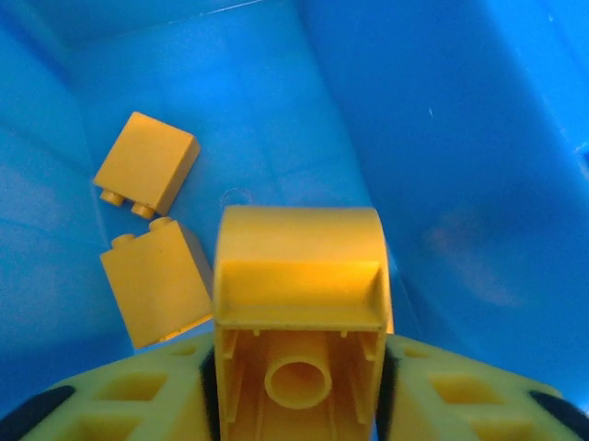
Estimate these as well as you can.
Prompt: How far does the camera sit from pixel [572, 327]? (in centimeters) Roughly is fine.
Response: 8

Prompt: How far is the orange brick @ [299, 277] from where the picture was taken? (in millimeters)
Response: 69

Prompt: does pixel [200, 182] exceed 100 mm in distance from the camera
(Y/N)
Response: Y.

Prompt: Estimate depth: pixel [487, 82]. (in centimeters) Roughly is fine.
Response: 8

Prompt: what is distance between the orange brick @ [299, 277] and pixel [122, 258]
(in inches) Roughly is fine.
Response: 4

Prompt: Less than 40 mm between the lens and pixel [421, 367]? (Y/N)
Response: N.

